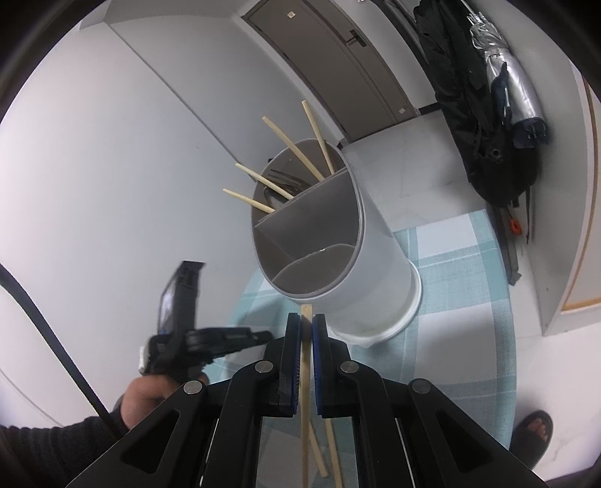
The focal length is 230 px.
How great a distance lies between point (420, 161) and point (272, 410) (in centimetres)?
151.0

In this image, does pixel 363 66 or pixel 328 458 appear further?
pixel 363 66

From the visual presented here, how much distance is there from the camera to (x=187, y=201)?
40.81 inches

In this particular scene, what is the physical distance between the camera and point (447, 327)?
175 millimetres

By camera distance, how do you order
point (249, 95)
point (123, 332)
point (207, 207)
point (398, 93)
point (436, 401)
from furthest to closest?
1. point (398, 93)
2. point (249, 95)
3. point (207, 207)
4. point (123, 332)
5. point (436, 401)

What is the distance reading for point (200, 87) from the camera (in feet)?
3.674

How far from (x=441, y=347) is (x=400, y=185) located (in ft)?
3.907

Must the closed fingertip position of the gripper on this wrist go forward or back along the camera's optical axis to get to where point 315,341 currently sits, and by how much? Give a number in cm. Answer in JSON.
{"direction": "back", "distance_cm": 3.2}

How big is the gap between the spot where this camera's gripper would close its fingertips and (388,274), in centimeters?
8.3

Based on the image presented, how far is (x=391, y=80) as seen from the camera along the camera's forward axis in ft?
5.299

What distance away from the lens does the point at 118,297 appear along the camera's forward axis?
28.99 inches

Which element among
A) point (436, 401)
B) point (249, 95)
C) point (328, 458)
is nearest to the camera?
point (436, 401)

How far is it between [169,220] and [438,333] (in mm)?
1134

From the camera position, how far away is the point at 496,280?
0.165 metres

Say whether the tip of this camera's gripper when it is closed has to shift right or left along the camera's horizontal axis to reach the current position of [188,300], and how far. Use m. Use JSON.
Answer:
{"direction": "left", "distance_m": 0.120}

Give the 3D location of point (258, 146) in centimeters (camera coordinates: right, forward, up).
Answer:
(-34.4, 146.9, 80.8)

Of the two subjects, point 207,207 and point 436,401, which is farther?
point 207,207

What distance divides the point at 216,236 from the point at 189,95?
0.976 meters

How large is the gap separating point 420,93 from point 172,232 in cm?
235.5

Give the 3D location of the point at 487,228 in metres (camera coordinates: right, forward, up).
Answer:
(0.208, 0.207, 0.037)

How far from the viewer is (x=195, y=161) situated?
3.555 feet

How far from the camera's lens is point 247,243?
1.277 metres

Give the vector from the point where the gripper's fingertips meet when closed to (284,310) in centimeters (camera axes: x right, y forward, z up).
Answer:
(-3.6, 21.2, -3.7)

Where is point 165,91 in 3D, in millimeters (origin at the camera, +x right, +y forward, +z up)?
(-869, 925, 1031)

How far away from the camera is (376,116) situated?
2.007 m

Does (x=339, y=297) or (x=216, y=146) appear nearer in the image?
(x=339, y=297)
